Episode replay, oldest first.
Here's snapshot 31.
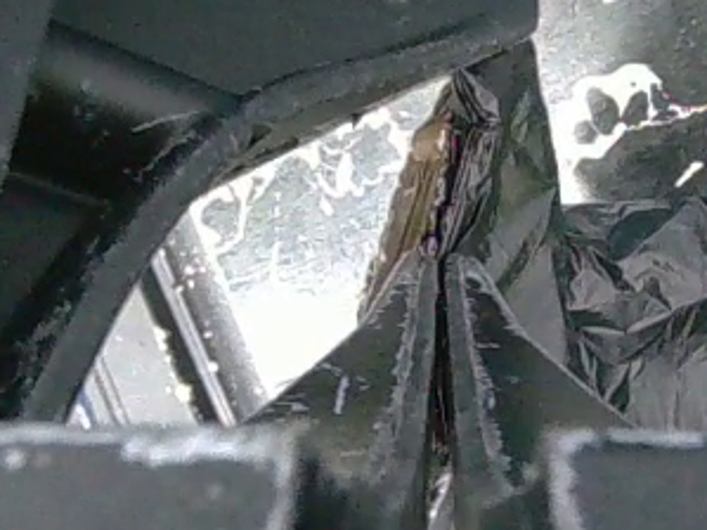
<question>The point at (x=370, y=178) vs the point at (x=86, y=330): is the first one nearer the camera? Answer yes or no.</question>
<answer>No</answer>
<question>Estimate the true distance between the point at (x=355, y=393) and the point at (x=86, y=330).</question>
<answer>Approximately 3.2 cm</answer>
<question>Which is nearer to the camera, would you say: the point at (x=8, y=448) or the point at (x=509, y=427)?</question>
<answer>The point at (x=8, y=448)</answer>
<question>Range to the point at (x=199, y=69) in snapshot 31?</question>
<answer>Approximately 8.5 cm</answer>
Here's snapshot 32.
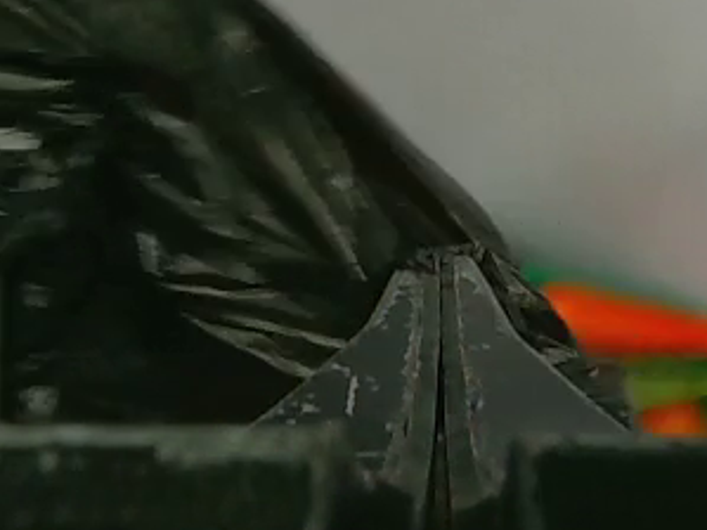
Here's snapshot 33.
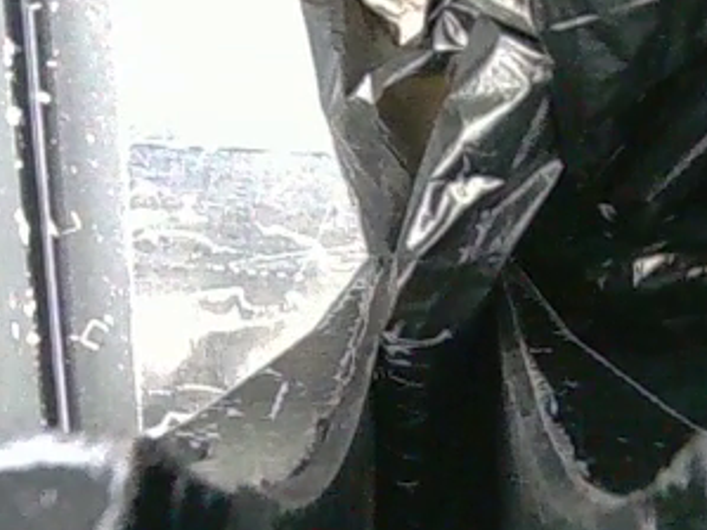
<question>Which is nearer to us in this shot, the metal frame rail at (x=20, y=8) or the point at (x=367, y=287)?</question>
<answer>The point at (x=367, y=287)</answer>
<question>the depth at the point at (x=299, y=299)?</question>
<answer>Approximately 40.6 cm</answer>
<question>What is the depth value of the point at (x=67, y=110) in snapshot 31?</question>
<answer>Approximately 7.5 cm</answer>
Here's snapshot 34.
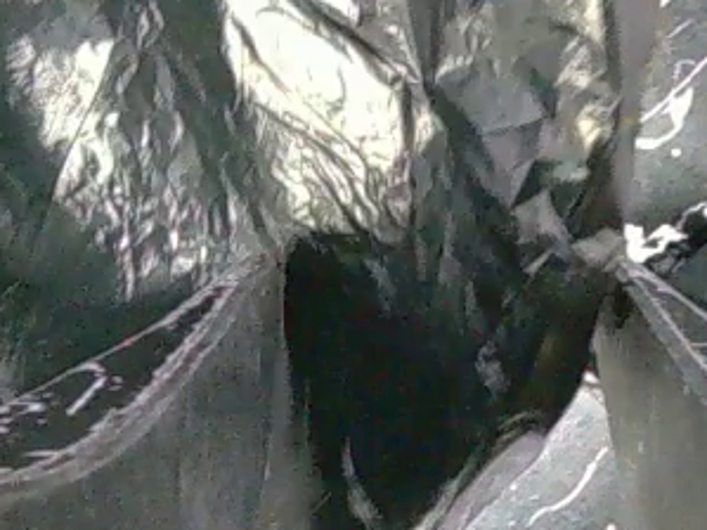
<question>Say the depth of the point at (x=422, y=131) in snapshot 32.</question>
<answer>Approximately 72.7 cm</answer>
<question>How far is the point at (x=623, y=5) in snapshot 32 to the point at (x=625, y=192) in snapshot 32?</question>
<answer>Approximately 17.0 cm</answer>
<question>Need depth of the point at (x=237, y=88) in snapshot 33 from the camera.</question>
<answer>Approximately 37.6 cm</answer>
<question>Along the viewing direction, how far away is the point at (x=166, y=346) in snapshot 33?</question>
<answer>Approximately 42.3 cm</answer>
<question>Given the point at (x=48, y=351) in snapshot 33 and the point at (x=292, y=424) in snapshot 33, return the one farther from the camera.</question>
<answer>The point at (x=48, y=351) in snapshot 33</answer>
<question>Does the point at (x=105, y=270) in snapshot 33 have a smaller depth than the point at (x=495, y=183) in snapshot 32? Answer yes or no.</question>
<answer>Yes</answer>
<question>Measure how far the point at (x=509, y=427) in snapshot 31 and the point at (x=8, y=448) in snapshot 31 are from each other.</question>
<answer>Approximately 5.3 cm</answer>
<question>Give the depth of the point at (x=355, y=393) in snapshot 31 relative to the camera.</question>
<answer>Approximately 9.3 cm</answer>
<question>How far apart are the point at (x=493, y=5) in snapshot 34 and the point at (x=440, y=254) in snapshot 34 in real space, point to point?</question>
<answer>Approximately 3.4 cm</answer>
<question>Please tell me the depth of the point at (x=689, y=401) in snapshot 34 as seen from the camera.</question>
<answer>Approximately 8.9 cm</answer>
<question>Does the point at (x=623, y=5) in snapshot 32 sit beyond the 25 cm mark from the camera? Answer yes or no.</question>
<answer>Yes</answer>
